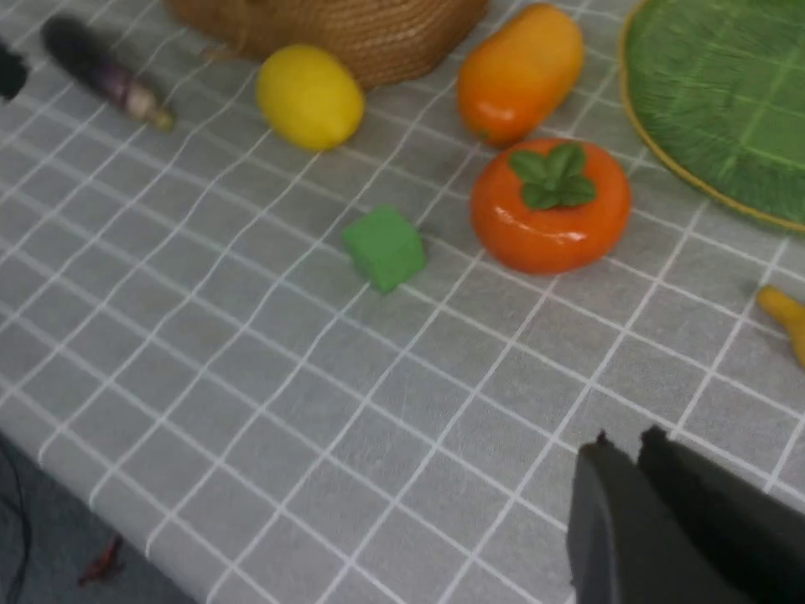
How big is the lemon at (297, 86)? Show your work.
Real span ≈ 7.7 cm
Edge pixels: (269, 57), (348, 137)
Apparent span = √((348 − 269)² + (137 − 57)²) = 112 px
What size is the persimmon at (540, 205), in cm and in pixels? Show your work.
Real span ≈ 8.6 cm
Edge pixels: (471, 205), (630, 205)
Apparent span = 630 − 471 = 159 px
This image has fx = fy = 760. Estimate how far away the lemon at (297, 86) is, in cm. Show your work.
Distance = focal length × real span / apparent span = 760 × 7.7 / 112 = 52.2 cm
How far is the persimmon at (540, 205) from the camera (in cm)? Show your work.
Distance = focal length × real span / apparent span = 760 × 8.6 / 159 = 41.1 cm
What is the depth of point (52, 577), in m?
1.293
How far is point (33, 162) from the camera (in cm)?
59.7
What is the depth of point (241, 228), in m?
0.519
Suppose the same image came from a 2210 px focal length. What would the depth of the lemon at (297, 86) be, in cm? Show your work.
Distance = focal length × real span / apparent span = 2210 × 7.7 / 112 = 151.9 cm
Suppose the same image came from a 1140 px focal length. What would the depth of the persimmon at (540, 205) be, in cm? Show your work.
Distance = focal length × real span / apparent span = 1140 × 8.6 / 159 = 61.7 cm
